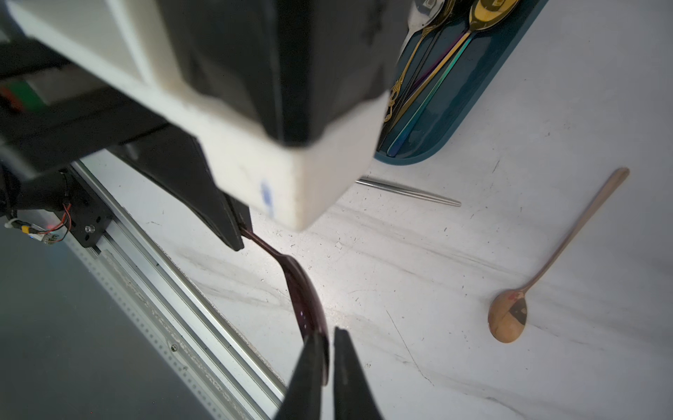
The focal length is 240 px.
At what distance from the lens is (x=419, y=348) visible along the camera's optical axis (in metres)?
0.287

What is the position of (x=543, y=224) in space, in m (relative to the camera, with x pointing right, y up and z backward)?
(0.238, -0.015, -0.258)

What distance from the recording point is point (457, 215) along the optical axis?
274 mm

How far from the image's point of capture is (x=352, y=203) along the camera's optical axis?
29.7cm

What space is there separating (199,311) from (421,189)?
345mm

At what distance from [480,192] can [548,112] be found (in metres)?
0.102

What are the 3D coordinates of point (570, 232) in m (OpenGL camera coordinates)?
(0.263, -0.023, -0.253)

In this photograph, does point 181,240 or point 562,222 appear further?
point 181,240

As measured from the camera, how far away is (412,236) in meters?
0.284

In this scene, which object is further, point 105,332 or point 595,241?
point 105,332

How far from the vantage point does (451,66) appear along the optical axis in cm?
26.3

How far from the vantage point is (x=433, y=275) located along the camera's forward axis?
281 millimetres

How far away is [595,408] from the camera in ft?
0.835

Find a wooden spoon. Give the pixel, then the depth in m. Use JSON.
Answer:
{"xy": [507, 320], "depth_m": 0.249}

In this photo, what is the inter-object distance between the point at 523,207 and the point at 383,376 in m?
0.248

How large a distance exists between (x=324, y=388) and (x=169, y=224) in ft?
1.202

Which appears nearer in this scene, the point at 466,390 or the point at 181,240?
the point at 466,390

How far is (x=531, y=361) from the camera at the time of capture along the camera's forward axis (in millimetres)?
265
